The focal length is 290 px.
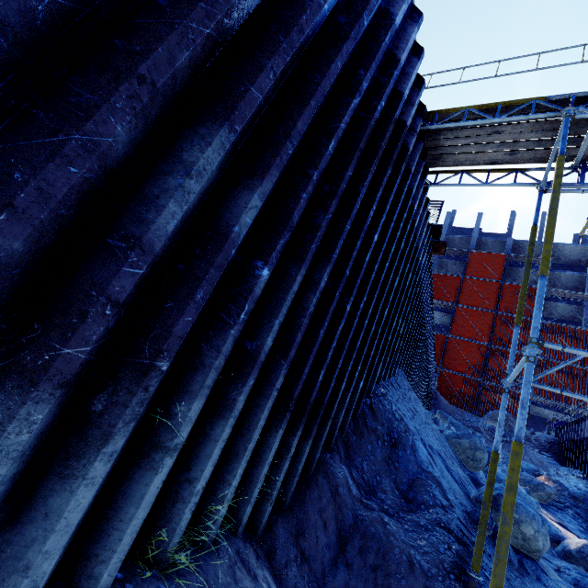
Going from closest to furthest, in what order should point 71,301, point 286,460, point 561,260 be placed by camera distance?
point 71,301, point 286,460, point 561,260

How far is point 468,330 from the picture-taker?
32.9 m

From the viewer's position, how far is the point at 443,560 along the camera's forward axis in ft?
12.9

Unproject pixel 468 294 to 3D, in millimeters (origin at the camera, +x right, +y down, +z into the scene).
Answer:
(20597, 54, 34781)

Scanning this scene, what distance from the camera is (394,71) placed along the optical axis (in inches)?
164

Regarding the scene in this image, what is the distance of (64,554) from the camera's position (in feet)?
5.69

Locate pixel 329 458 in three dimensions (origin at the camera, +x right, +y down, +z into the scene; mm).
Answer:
(571, 2662, 4746)

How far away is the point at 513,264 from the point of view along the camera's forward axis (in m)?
40.4

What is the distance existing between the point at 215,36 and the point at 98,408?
2.34m

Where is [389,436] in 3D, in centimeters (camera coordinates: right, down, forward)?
(195, 293, 602)

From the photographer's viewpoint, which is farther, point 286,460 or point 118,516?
point 286,460

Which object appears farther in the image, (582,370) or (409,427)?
(582,370)

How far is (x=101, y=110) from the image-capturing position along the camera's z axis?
135cm

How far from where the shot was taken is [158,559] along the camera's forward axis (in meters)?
2.20

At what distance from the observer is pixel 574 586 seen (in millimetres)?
6219

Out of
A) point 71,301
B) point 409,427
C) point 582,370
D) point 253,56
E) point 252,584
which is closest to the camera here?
point 71,301

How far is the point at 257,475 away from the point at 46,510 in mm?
2045

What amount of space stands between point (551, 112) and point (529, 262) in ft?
7.80

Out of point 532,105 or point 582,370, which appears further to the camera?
point 582,370

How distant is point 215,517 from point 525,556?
637cm

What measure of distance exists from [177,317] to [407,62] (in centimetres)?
554

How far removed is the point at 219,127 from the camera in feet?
6.28

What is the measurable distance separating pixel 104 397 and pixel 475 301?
129 ft
